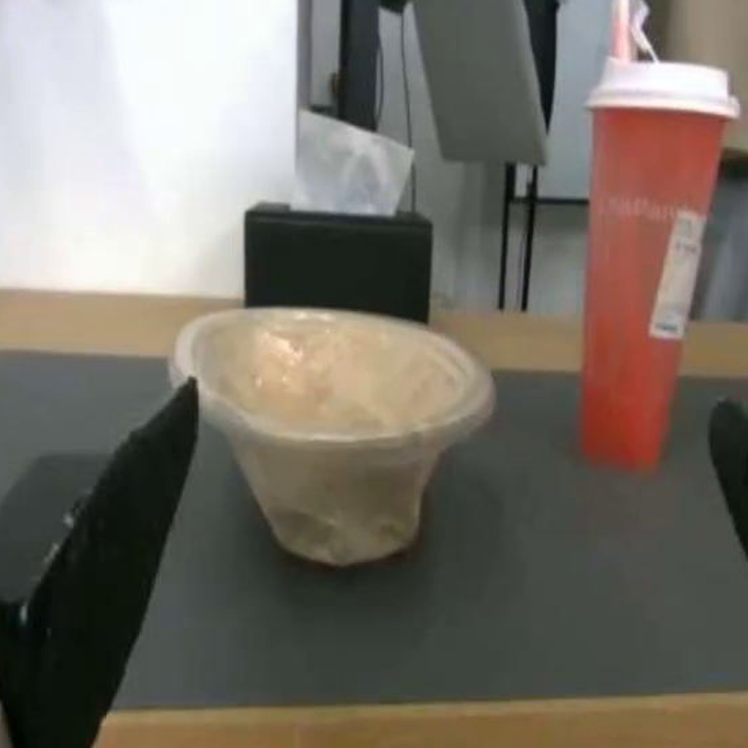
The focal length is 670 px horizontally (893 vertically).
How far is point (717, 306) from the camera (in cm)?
131.7
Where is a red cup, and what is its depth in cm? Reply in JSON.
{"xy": [662, 115], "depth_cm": 37.8}
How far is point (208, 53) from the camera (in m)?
0.797
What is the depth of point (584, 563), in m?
0.336
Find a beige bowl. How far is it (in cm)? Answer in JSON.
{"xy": [331, 401], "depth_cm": 39.7}
